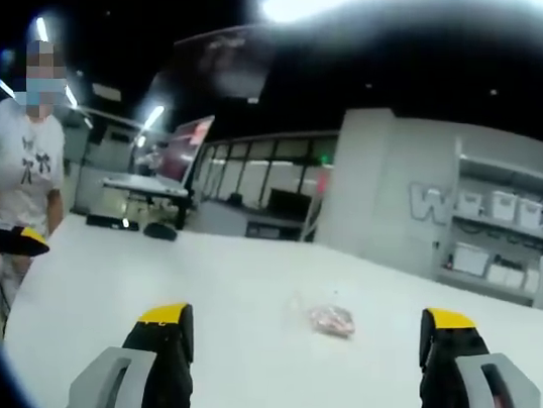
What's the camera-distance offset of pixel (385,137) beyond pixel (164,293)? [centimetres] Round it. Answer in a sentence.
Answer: Along the depth axis, pixel (385,137) lies beyond pixel (164,293) by 221cm.
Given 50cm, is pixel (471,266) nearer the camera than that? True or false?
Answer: False
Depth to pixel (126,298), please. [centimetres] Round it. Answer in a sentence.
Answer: The camera is separated from pixel (126,298) by 22cm.
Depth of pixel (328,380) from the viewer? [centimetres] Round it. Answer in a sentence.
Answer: The range from the camera to pixel (328,380) is 16cm.
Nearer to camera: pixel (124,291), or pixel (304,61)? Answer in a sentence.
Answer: Looking at pixel (124,291) and pixel (304,61), the camera sits closer to pixel (124,291).
